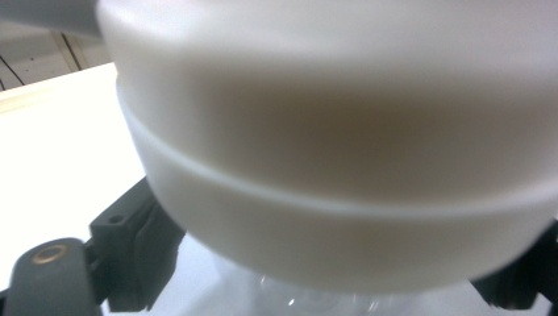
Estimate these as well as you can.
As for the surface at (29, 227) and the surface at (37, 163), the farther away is the surface at (37, 163).
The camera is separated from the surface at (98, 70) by 0.322 m.
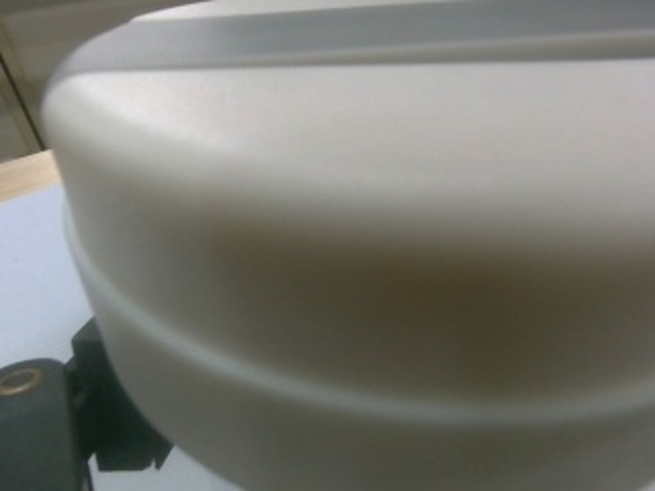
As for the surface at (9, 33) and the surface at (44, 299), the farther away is the surface at (9, 33).
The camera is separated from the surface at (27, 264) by 0.201 m.
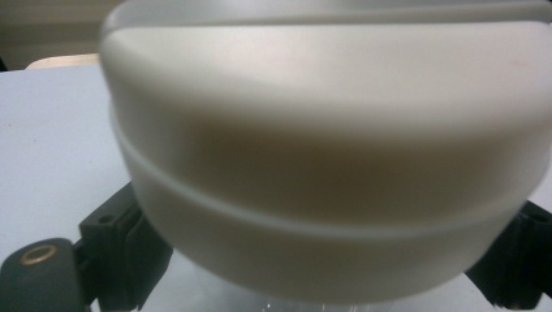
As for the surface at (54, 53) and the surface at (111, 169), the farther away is the surface at (54, 53).
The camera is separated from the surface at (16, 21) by 1.040 m.
